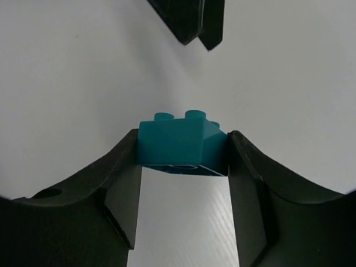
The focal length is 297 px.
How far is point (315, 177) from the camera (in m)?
0.346
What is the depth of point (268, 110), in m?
0.368
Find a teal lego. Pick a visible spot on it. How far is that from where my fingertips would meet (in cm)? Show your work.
Where the fingertips would meet: pixel (185, 138), depth ≈ 14.9 cm
Teal lego: pixel (181, 144), depth ≈ 11.8 cm
Forward = object depth - fingertip depth = 11.8 - 14.9 = -3.1 cm
Right of the fingertips ≈ -0.1 cm
Down from the fingertips ≈ -0.2 cm
Distance = √(forward² + right² + down²) = √((-3.1)² + (-0.1)² + (-0.2)²) = 3.1 cm
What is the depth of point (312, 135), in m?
0.359
